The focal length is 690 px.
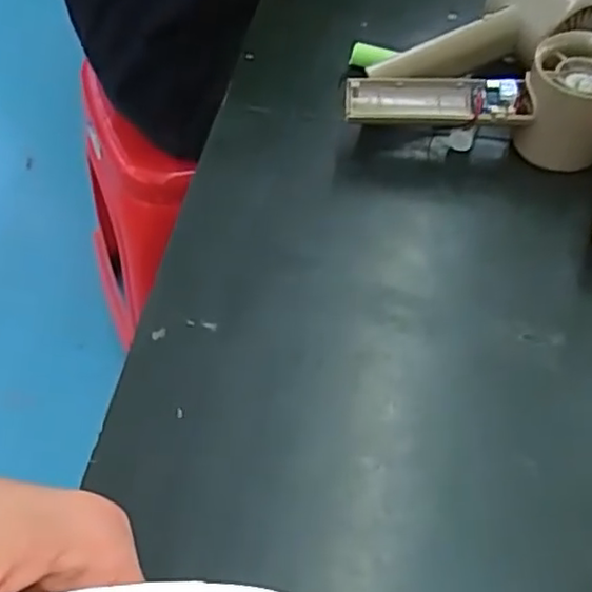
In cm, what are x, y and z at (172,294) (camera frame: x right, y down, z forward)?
(-6.6, 0.0, 36.9)

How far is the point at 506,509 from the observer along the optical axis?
303 millimetres

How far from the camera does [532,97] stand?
1.308ft

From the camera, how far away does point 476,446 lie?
321mm

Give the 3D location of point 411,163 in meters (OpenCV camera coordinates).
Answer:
(0.072, -0.081, 0.442)

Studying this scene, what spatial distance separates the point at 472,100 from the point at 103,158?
0.582 meters

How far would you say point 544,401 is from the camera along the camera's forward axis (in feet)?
1.099

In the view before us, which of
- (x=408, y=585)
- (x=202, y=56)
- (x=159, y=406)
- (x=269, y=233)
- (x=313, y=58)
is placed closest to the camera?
(x=408, y=585)

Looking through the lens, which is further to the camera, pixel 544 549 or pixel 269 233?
pixel 269 233

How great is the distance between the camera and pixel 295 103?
0.465 metres

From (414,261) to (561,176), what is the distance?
11.1cm

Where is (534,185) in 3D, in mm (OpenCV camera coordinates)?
(141, -64, 420)

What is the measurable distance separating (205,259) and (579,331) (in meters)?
0.201

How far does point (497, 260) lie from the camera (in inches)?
15.05

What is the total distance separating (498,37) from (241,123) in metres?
0.167

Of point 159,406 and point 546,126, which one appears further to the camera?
point 546,126

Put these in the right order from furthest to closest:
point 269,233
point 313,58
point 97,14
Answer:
1. point 97,14
2. point 313,58
3. point 269,233

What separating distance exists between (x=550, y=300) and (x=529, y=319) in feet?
0.058

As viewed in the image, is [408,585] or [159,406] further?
[159,406]

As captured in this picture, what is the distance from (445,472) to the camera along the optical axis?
313 mm

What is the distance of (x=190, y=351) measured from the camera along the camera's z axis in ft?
1.143

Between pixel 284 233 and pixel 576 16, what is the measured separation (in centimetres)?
21.6

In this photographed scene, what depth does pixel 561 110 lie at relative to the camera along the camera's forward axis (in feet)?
1.283
